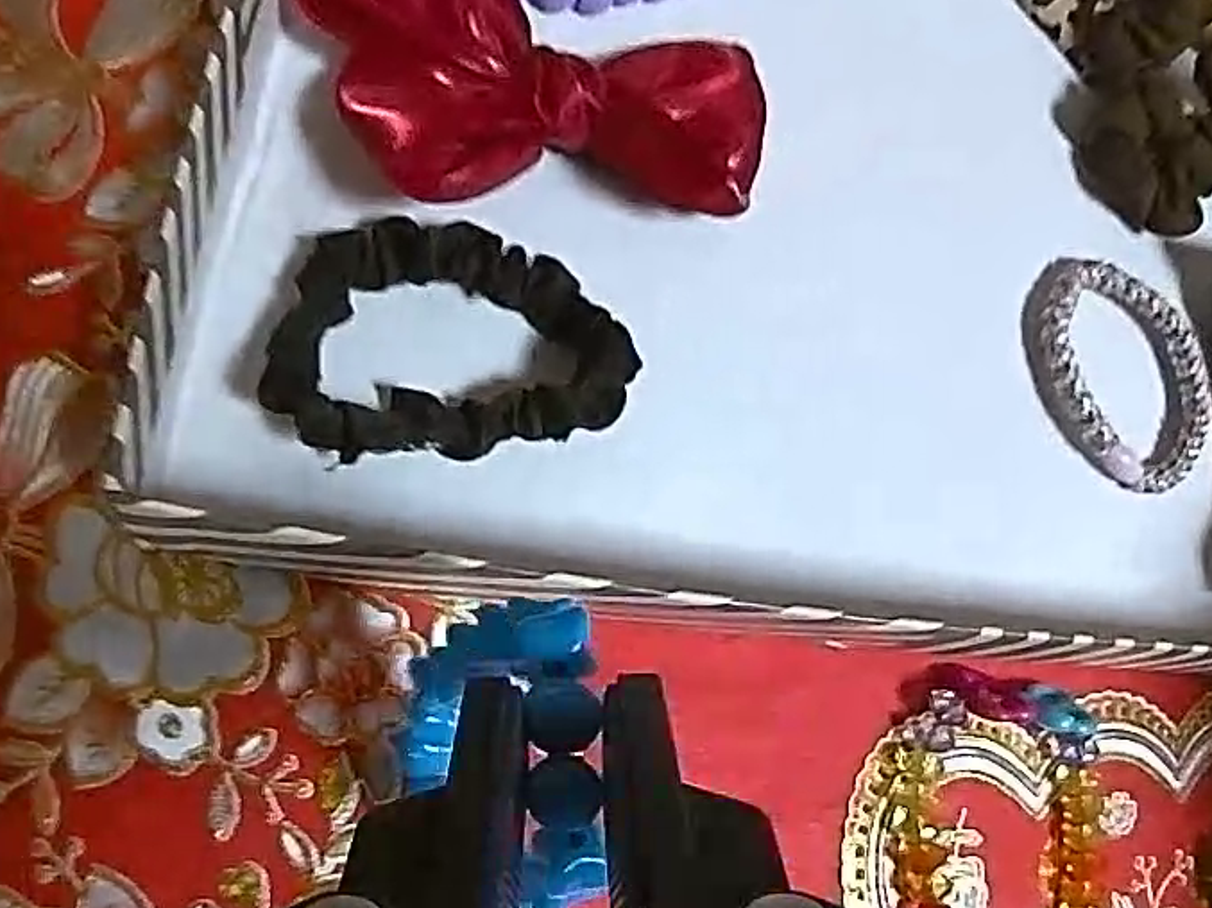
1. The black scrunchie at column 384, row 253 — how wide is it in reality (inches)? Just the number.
1.9
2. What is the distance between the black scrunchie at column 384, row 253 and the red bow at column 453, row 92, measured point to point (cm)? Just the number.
3.7
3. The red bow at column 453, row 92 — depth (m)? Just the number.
0.219
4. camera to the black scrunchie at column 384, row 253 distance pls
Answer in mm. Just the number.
217
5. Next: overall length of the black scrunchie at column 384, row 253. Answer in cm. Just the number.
7.0
